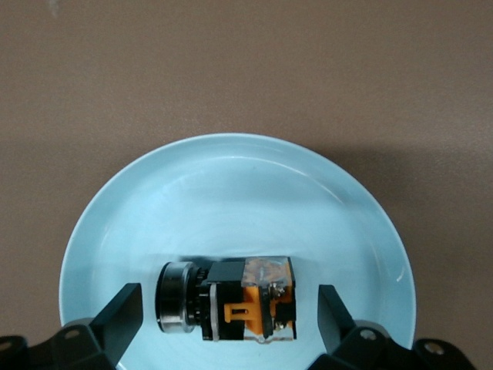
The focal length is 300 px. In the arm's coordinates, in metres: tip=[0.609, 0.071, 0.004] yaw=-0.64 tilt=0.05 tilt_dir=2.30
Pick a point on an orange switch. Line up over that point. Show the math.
Orange switch: at (230, 309)
Spot straight below the gripper: (230, 301)
Error right in the image ≈ 0.003 m
Error up in the image ≈ 0.007 m (as if seen from straight overhead; perspective puts the point's pixel below the landing spot)
Image right, in the arm's axes = (cos(yaw), sin(yaw)) = (cos(-0.64), sin(-0.64)) = (0.802, -0.597)
Image up, in the arm's axes = (-sin(yaw), cos(yaw)) = (0.597, 0.802)
Move = error right * image right + error up * image up = 0.003 * (0.802, -0.597) + 0.007 * (0.597, 0.802) = (0.007, 0.004) m
Target = tip + move = (0.609, 0.071) + (0.007, 0.004) = (0.616, 0.075) m
Distance to move = sqrt(0.007^2 + 0.004^2) = 0.008 m
Lined up before moving (within 0.02 m)? 0.008 < 0.02, so yes
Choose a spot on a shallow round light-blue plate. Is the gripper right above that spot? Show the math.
Shallow round light-blue plate: at (230, 193)
Spot straight below the gripper: (230, 301)
Error right in the image ≈ 0.002 m
Error up in the image ≈ 0.060 m
Image right, in the arm's axes = (cos(yaw), sin(yaw)) = (cos(-0.64), sin(-0.64)) = (0.802, -0.597)
Image up, in the arm's axes = (-sin(yaw), cos(yaw)) = (0.597, 0.802)
Move = error right * image right + error up * image up = 0.002 * (0.802, -0.597) + 0.060 * (0.597, 0.802) = (0.037, 0.047) m
Target = tip + move = (0.609, 0.071) + (0.037, 0.047) = (0.646, 0.118) m
Distance to move = sqrt(0.037^2 + 0.047^2) = 0.060 m
Lined up (within 0.02 m)? 0.060 >= 0.02, so no
